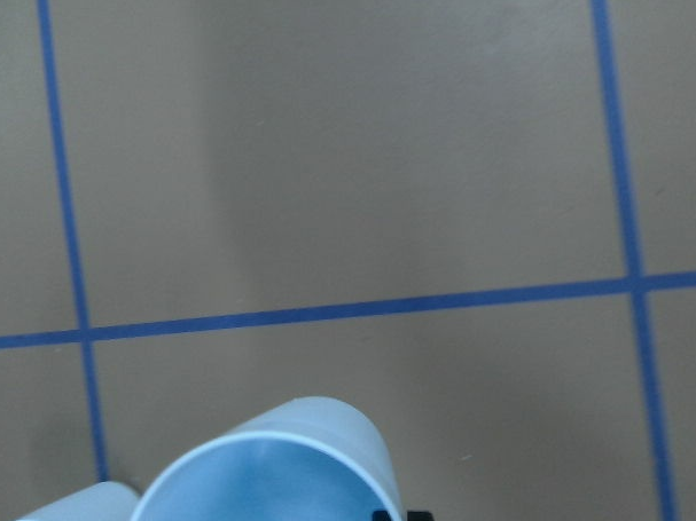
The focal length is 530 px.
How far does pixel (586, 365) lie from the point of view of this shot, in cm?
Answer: That's 34 cm.
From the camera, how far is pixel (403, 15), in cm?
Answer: Somewhere near 36 cm.
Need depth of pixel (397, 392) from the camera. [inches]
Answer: 14 in.
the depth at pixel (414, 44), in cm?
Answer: Its depth is about 36 cm.
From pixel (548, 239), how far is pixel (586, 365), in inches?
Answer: They're about 3 in apart.
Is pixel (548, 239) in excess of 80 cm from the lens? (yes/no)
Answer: no
